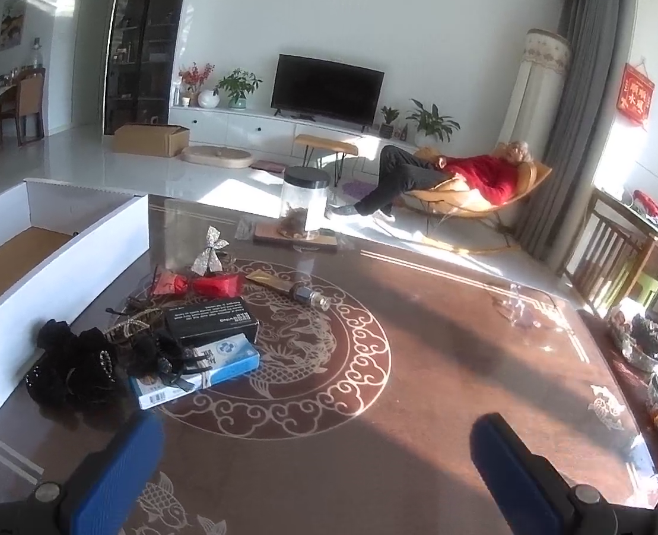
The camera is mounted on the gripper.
Is it the point at <441, 476> or the point at <400, 303> that's closer to the camera? Answer in a sentence.
The point at <441, 476> is nearer the lens.
The point at <281, 315> is how far from the camera? Answer in a sentence.
The point at <281, 315> sits about 493 millimetres away.
I want to know how far the point at <223, 73> is from the camera. Tell me briefly.
Roughly 2843 millimetres from the viewpoint.
Say the depth of the point at <87, 277>. Tell me briefly.
Somewhere near 416 millimetres.
Which sits further from the lens, the point at <376, 96> or the point at <613, 173>? Answer in a sentence.
The point at <376, 96> is the more distant one.
How far is it from the point at <441, 476> over to the point at <400, 303>? Tell me briefly.
Close to 308 millimetres.
